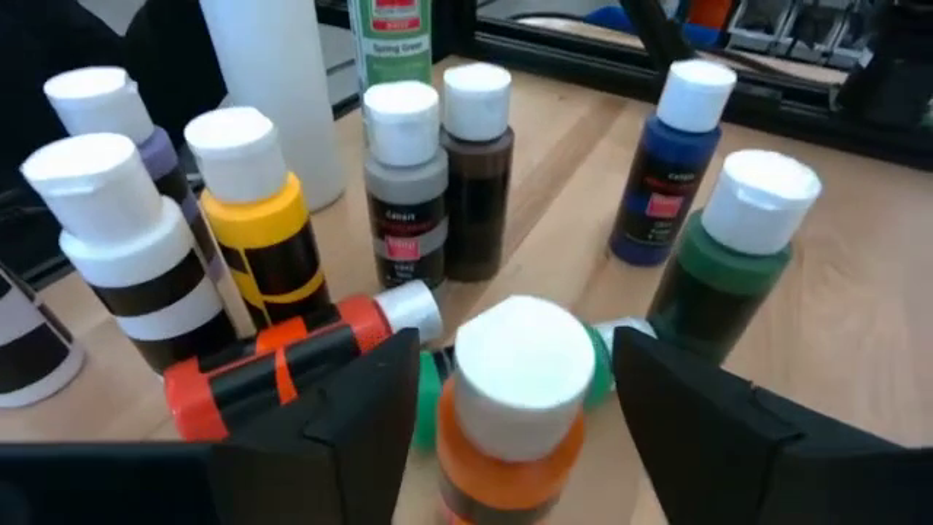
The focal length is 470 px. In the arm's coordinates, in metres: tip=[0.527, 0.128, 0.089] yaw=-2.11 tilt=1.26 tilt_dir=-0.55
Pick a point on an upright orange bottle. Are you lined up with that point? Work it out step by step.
Upright orange bottle: pixel (515, 394)
Going straight down, the gripper lands at: (514, 345)
Offset right in the image ≈ -0.003 m
Offset up in the image ≈ -0.025 m
Image right, in the arm's axes = (cos(yaw), sin(yaw)) = (cos(-2.11), sin(-2.11)) = (-0.513, -0.858)
Image up, in the arm's axes = (-sin(yaw), cos(yaw)) = (0.858, -0.513)
Move = offset right × image right + offset up × image up = -0.003 × (-0.513, -0.858) + (-0.025) × (0.858, -0.513) = (-0.020, 0.015) m
New position = tip + move = (0.527, 0.128) + (-0.020, 0.015) = (0.507, 0.143) m
Distance to move = √((-0.020)² + 0.015²) = 0.025 m
Lined up (within 0.02 m)? 0.025 ≥ 0.02, so no
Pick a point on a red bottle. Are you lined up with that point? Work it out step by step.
Red bottle: pixel (270, 372)
Going straight down, the gripper lands at: (514, 345)
Offset right in the image ≈ -0.077 m
Offset up in the image ≈ 0.029 m, ignoring height (the point only appears below the landing spot because of the viewpoint)
Image right, in the arm's axes = (cos(yaw), sin(yaw)) = (cos(-2.11), sin(-2.11)) = (-0.513, -0.858)
Image up, in the arm's axes = (-sin(yaw), cos(yaw)) = (0.858, -0.513)
Move = offset right × image right + offset up × image up = -0.077 × (-0.513, -0.858) + 0.029 × (0.858, -0.513) = (0.064, 0.051) m
New position = tip + move = (0.527, 0.128) + (0.064, 0.051) = (0.591, 0.179) m
Distance to move = √(0.064² + 0.051²) = 0.082 m
Lined up (within 0.02 m)? 0.082 ≥ 0.02, so no
